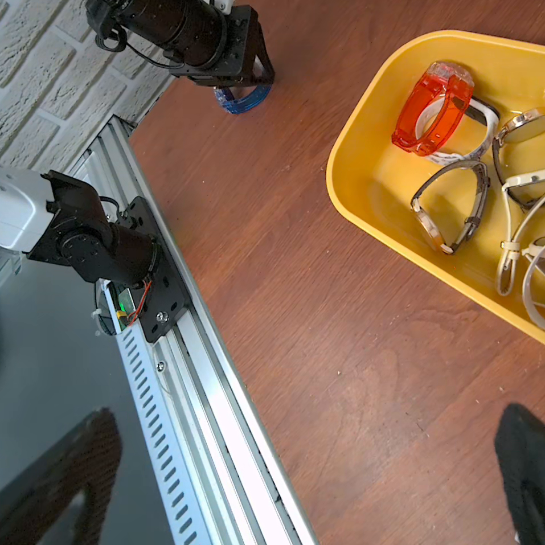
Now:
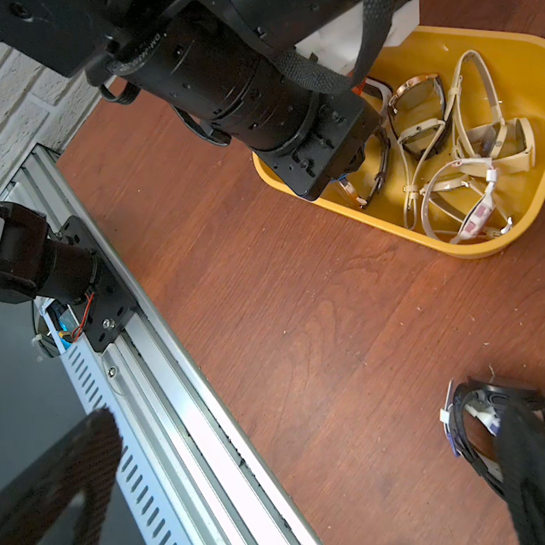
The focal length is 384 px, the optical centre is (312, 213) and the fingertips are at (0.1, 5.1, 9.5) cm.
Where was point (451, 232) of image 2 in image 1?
out of view
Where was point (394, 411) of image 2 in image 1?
[456, 501]
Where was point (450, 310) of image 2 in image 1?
[542, 401]
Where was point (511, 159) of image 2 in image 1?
out of view
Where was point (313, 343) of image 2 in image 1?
[369, 394]
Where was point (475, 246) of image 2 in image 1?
out of view
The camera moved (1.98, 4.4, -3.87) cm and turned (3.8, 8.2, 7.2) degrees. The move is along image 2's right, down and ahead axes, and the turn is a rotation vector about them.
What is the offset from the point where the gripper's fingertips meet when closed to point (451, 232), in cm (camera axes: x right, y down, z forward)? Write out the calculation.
In image 1: out of view, so can't triangulate
Depth ≈ 31.5 cm
Right of the camera ≈ 11.4 cm
Down from the camera ≈ 1.4 cm
From the fingertips = (right, down, depth) - fingertips = (11.4, 1.4, 31.5) - (0.1, 5.1, 9.5) = (11.3, -3.7, 22.0) cm
Would the fingertips close on that exact spot? no
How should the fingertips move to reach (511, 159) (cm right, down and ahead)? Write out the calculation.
In image 1: out of view, so can't triangulate
Depth ≈ 28.8 cm
Right of the camera ≈ 15.0 cm
Down from the camera ≈ -3.8 cm
From the fingertips = (right, down, depth) - fingertips = (15.0, -3.8, 28.8) - (0.1, 5.1, 9.5) = (14.9, -8.9, 19.3) cm
Would the fingertips close on that exact spot? no
